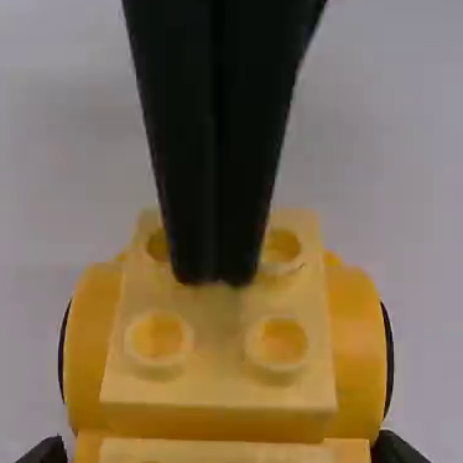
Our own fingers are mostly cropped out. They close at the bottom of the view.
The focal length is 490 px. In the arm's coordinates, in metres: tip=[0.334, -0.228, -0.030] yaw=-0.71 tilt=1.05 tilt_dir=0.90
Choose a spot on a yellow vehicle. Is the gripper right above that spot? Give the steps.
Yellow vehicle: pixel (218, 405)
Spot straight below the gripper: (218, 462)
Gap right in the picture ≈ 0.003 m
Gap up in the picture ≈ -0.002 m
Picture right, in the arm's axes = (cos(yaw), sin(yaw)) = (cos(-0.71), sin(-0.71)) = (0.758, -0.652)
Picture up, in the arm's axes = (-sin(yaw), cos(yaw)) = (0.652, 0.758)
Move = gap right · picture right + gap up · picture up = 0.003 · (0.758, -0.652) + (-0.002) · (0.652, 0.758) = (0.001, -0.003) m
New position = tip + move = (0.334, -0.228) + (0.001, -0.003) = (0.335, -0.231) m
Length of the move = √(0.001² + (-0.003)²) = 0.003 m
Lined up (within 0.02 m)? 0.003 < 0.02, so yes
